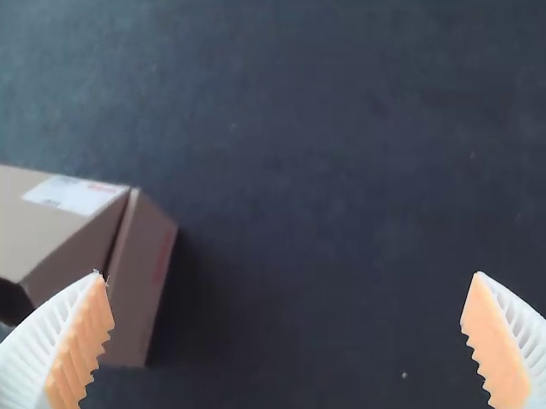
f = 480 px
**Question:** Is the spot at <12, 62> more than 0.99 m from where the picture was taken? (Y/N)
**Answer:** N

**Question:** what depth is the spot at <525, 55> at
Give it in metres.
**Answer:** 0.421

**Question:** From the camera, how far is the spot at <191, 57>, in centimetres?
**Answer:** 47.2

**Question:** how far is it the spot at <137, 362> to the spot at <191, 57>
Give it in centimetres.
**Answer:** 30.4

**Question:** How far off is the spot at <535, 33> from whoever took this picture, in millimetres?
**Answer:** 431

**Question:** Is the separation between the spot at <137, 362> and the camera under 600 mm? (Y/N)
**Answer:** Y

